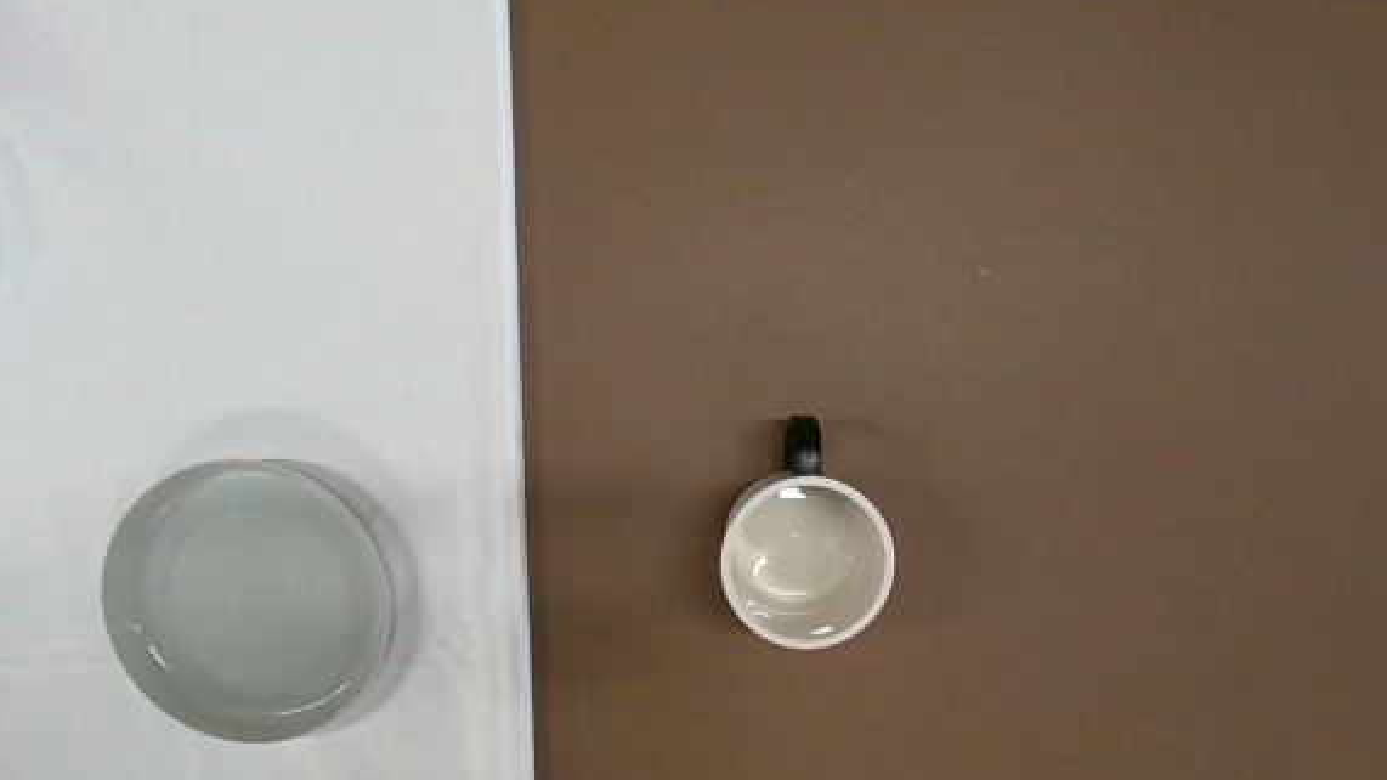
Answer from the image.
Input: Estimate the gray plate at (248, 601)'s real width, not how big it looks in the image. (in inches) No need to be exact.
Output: 7 in.
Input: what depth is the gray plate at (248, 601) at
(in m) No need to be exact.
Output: 0.60 m.
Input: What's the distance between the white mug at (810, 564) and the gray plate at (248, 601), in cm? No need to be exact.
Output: 36 cm.
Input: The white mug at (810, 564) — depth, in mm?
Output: 587 mm.
